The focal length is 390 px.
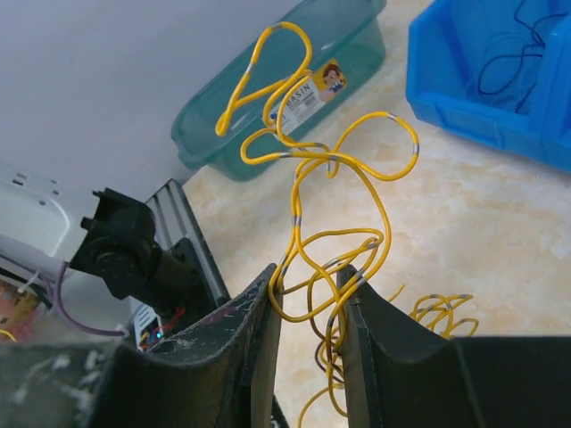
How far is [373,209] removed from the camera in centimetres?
39.4

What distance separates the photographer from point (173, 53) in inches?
25.86

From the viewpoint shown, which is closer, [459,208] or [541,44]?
[459,208]

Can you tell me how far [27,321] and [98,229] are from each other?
1.477 ft

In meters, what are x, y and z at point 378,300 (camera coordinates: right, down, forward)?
(0.025, 0.023, 0.100)

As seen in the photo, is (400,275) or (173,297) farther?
(173,297)

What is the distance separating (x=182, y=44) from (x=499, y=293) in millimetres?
608

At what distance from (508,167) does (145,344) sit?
43.6 centimetres

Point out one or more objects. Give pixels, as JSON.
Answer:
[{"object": "yellow cable", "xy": [328, 160]}]

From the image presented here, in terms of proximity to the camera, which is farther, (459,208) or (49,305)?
(49,305)

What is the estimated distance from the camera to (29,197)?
0.369 m

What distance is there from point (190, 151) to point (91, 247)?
25.0 cm

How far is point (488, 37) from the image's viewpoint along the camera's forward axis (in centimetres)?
37.6

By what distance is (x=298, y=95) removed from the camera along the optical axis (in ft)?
1.665

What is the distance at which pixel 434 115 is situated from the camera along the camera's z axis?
14.38 inches

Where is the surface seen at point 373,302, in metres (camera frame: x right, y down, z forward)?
(0.023, 0.023, 0.099)

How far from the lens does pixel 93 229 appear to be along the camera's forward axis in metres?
0.386

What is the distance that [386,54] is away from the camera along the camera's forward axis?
1.852 ft
